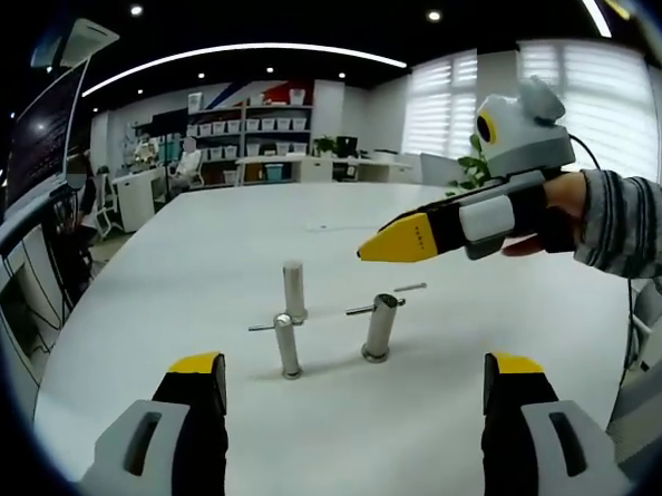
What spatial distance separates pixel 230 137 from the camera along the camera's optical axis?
429.1cm

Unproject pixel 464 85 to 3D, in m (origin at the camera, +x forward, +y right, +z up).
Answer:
(2.374, 1.836, 2.360)

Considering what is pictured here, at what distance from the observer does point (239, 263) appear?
35.4cm

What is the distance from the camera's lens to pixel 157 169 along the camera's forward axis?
106.87 inches

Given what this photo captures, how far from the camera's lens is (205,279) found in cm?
30.6

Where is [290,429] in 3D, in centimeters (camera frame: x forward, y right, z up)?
(13.2, -3.2, -13.1)

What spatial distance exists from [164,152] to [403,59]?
14.885 ft

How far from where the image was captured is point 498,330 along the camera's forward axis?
221 millimetres

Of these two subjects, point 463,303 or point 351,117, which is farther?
point 351,117

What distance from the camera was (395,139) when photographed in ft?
13.952

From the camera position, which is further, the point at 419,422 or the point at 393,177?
the point at 393,177

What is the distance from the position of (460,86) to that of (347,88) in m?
3.067

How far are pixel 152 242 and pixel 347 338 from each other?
466 millimetres

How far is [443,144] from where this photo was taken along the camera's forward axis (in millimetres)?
3040

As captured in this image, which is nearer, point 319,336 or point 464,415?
point 464,415

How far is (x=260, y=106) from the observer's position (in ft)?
13.737

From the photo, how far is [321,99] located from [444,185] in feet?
14.852

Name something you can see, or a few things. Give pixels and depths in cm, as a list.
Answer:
- back pin [295, 290]: 23.1 cm
- loose cotter pin [410, 287]: 30.8 cm
